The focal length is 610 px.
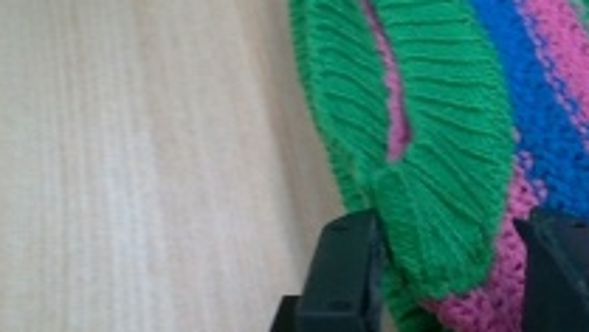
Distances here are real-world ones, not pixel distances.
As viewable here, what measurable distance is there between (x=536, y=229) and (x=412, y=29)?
0.070 meters

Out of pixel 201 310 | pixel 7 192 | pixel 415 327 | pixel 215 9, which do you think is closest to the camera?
pixel 415 327

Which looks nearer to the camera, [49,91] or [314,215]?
[314,215]

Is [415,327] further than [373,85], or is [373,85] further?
[373,85]

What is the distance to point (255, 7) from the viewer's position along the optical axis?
0.170 m

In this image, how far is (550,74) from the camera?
12.3 cm

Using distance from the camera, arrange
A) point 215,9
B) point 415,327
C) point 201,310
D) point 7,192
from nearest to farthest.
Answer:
point 415,327, point 201,310, point 7,192, point 215,9

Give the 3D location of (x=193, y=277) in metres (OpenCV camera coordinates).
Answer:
(-0.020, 0.023, 0.130)

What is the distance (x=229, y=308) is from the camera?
0.125 meters

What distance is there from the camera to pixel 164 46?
167 millimetres

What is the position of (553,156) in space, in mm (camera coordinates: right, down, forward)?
(48, -2, 108)

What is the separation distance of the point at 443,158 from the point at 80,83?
3.83 inches

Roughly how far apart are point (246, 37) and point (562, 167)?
90mm

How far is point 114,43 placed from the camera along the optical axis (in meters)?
0.170

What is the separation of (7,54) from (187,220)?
73mm

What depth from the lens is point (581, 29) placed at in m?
0.136

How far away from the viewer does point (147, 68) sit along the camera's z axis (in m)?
0.163

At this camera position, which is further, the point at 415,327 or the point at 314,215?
the point at 314,215

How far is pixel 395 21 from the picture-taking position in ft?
0.473

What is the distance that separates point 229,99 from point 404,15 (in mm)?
46

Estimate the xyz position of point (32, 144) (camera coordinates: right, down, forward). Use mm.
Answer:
(-60, -4, 156)

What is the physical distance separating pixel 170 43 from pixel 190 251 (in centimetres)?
6.0

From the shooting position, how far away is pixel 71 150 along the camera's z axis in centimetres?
15.3
